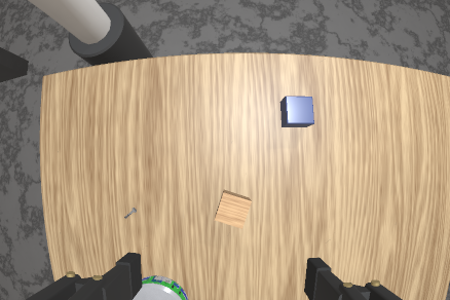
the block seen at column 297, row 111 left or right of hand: right
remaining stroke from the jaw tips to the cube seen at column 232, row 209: 6.3 in
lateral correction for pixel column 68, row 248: left
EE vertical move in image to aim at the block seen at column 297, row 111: up
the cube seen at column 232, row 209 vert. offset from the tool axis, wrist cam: 0.8 in up
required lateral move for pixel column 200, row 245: left
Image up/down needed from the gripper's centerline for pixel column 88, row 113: up
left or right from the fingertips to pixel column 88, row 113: left
